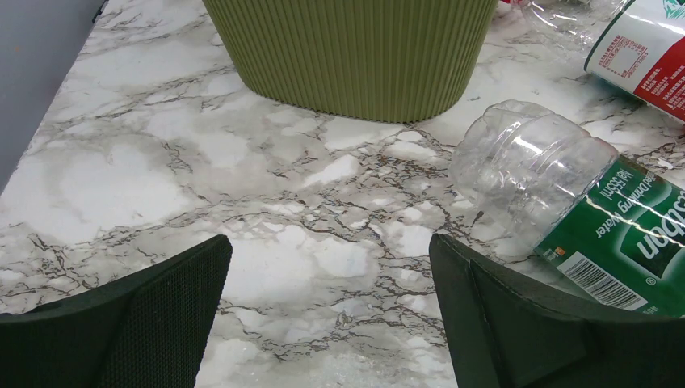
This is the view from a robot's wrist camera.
the white marble-patterned table at pixel [161, 162] depth estimate: 0.259 meters.
pixel [507, 220] depth estimate: 0.181 meters.
pixel [149, 237] depth estimate: 0.226 meters.
the green-labelled bottle at pixel [565, 198] depth estimate: 0.157 meters.
pixel [278, 226] depth estimate: 0.223 meters.
pixel [30, 289] depth estimate: 0.213 meters.
straight-line distance pixel [347, 109] to the green-labelled bottle at pixel [565, 198]: 0.155 meters.
